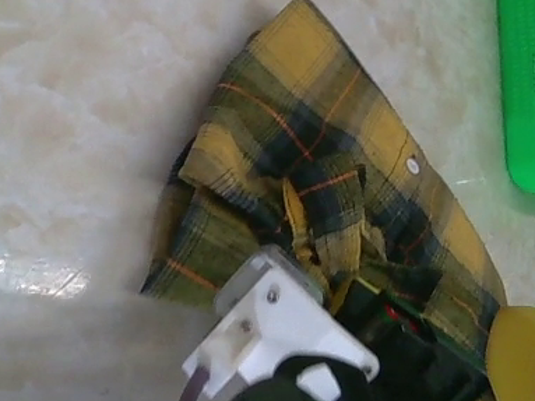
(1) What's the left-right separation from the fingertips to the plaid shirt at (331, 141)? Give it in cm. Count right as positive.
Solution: 8.0
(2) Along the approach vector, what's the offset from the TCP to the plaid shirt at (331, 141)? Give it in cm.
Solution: 26.7
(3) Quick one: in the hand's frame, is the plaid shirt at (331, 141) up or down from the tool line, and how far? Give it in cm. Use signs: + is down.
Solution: 10.0
